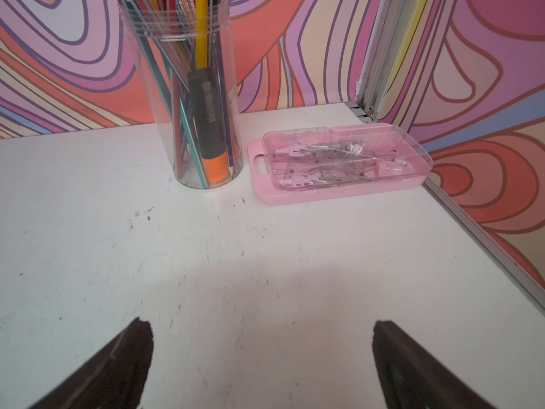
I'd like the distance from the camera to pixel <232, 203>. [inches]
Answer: 10.0 in
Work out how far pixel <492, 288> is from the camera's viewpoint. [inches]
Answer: 7.9 in
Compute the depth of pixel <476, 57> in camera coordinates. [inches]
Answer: 10.5 in
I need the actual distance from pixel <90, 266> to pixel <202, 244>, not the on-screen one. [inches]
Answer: 3.8 in
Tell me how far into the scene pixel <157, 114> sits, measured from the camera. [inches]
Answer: 8.7 in
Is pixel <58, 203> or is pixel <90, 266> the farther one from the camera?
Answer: Pixel <58, 203>
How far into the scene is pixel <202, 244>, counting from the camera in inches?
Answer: 8.6 in
